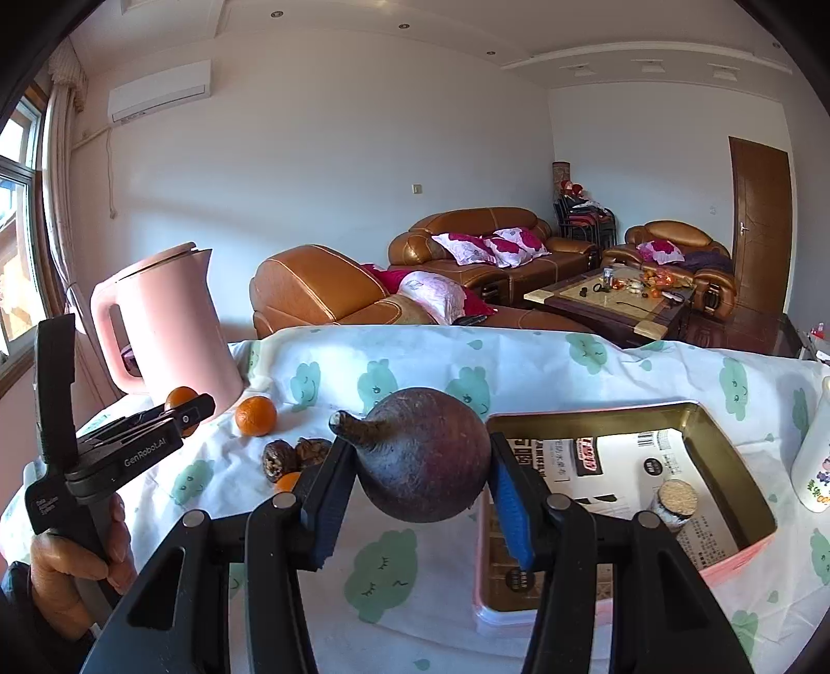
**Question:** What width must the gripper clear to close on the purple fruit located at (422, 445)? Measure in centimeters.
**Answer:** 4.5 cm

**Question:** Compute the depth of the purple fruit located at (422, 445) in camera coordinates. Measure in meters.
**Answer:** 0.095 m

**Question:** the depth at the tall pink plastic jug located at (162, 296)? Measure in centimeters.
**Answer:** 26.6 cm

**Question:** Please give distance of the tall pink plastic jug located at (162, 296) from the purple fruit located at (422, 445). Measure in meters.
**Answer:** 0.347 m

